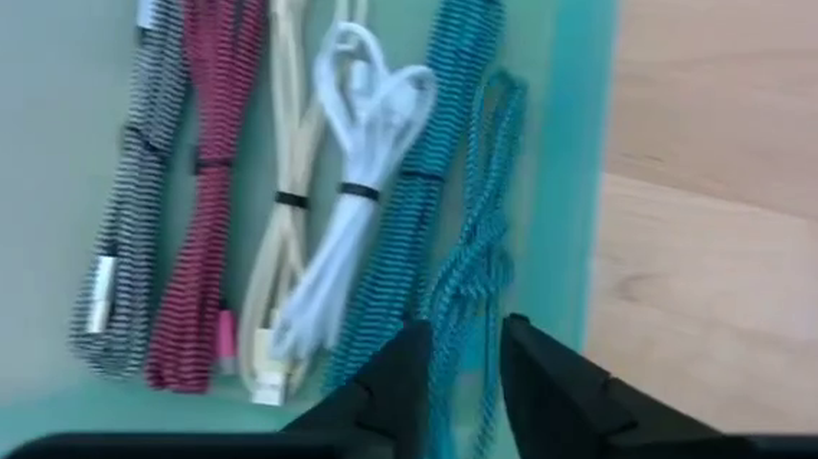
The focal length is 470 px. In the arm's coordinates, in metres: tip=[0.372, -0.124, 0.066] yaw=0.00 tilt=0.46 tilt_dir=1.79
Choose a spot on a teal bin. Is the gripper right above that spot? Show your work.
Teal bin: at (42, 45)
Going straight down, the gripper lands at: (462, 321)
Offset right in the image: about -0.181 m
Offset up in the image: about 0.118 m
Image right, in the arm's axes = (cos(yaw), sin(yaw)) = (cos(0.00), sin(0.00)) = (1.000, 0.000)
Image up, in the arm's axes = (-sin(yaw), cos(yaw)) = (0.000, 1.000)
Move = offset right * image right + offset up * image up = -0.181 * (1.000, 0.000) + 0.118 * (0.000, 1.000) = (-0.181, 0.118) m
New position = tip + move = (0.372, -0.124) + (-0.181, 0.118) = (0.191, -0.006) m
Length of the move = sqrt((-0.181)^2 + 0.118^2) = 0.216 m
Lined up (within 0.02 m)? 0.216 >= 0.02, so no
